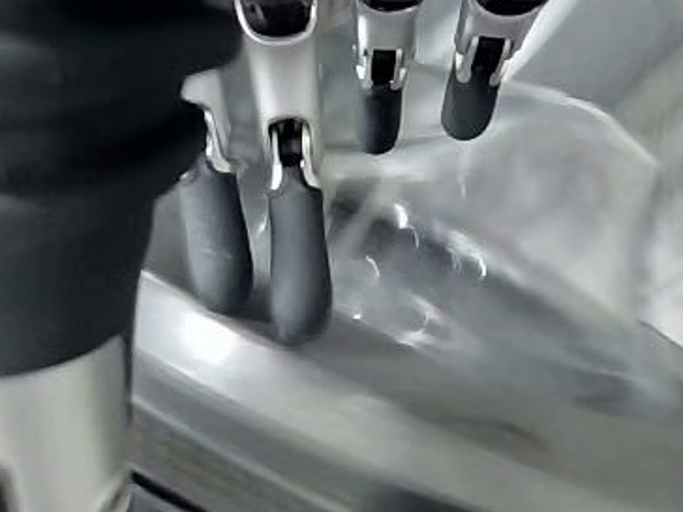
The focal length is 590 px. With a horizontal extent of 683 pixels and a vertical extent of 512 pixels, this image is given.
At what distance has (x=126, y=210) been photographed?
6.1 cm

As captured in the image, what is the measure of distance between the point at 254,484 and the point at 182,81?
12.4 cm

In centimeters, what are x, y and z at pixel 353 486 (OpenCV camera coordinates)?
(0.3, 6.6, 16.7)

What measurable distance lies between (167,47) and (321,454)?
0.138 metres

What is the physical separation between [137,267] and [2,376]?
0.066ft

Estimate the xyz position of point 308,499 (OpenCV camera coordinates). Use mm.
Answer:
(-9, 67, 160)

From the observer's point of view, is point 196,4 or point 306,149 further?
point 306,149

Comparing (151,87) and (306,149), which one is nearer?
(151,87)

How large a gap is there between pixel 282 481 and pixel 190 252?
68 mm

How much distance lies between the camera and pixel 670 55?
0.558m

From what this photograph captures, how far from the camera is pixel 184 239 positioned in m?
0.148

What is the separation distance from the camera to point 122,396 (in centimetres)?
8.1

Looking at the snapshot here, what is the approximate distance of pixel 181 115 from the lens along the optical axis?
61mm

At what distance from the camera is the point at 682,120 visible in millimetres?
628

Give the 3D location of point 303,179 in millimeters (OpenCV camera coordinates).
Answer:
(-9, -17, 132)

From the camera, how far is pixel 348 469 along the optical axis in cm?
16.9

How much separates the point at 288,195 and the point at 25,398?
0.265 feet

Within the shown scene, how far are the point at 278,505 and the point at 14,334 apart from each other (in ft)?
0.376

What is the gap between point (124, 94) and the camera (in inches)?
2.09

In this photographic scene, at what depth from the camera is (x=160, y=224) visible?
0.162 meters
